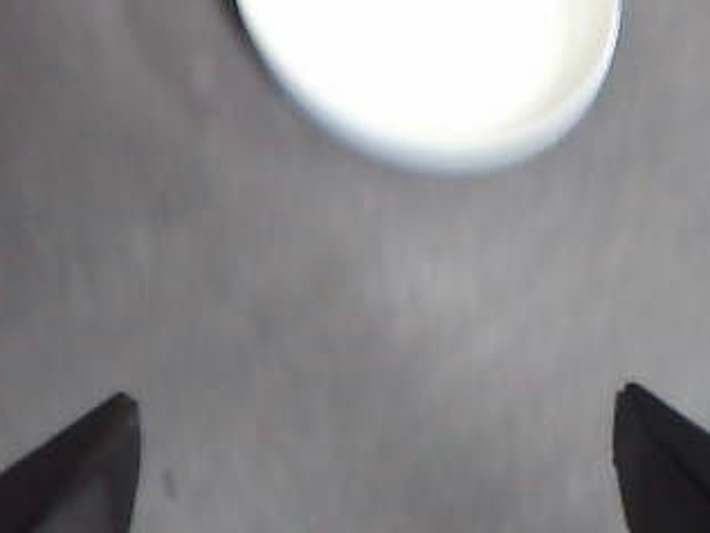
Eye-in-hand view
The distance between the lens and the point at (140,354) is 18 in.
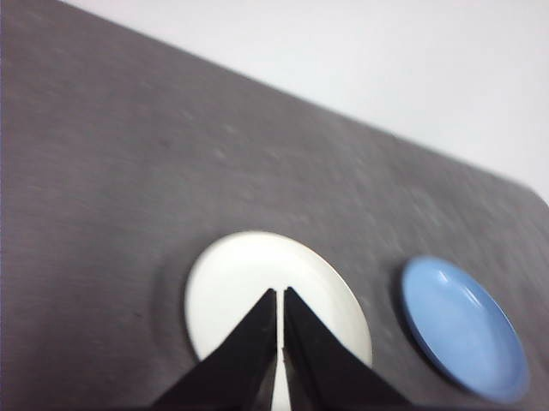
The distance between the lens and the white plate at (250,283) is 17 in.
